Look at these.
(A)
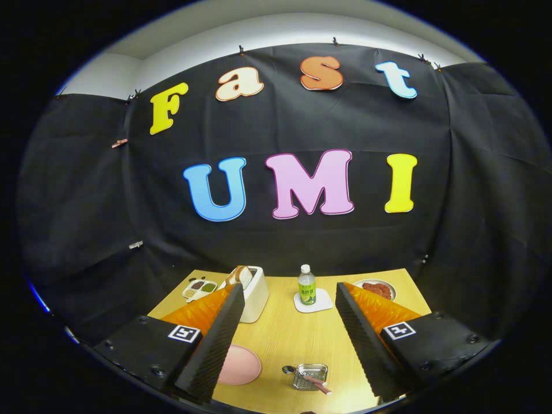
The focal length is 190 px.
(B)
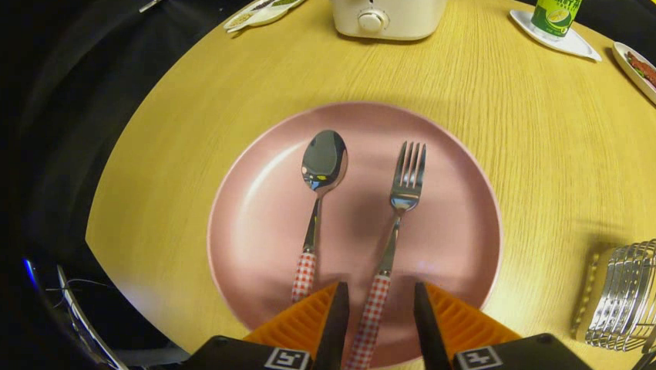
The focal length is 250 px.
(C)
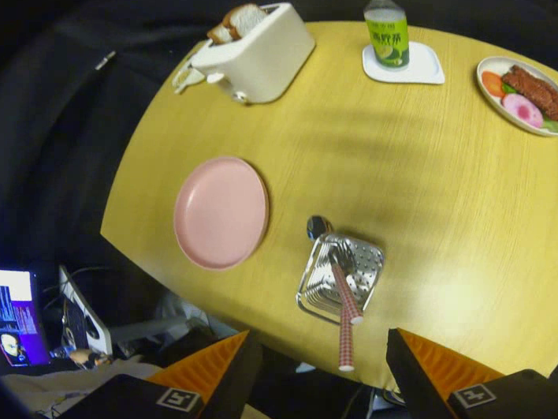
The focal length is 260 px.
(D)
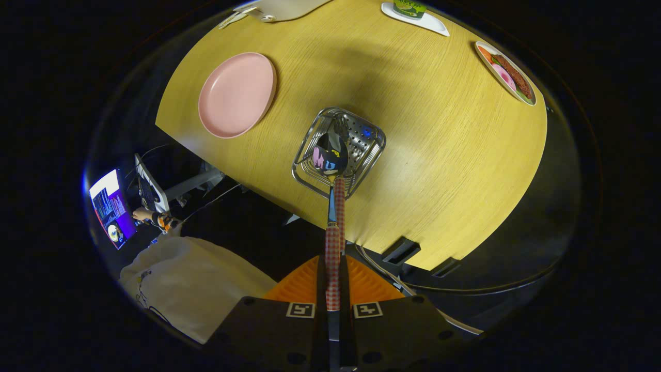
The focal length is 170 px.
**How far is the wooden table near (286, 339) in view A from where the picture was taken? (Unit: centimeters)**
Around 45.7 cm.

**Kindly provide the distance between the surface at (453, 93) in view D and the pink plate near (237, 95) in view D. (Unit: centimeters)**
The distance is about 38.3 cm.

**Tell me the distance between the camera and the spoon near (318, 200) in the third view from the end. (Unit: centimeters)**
The depth is 18.0 cm.

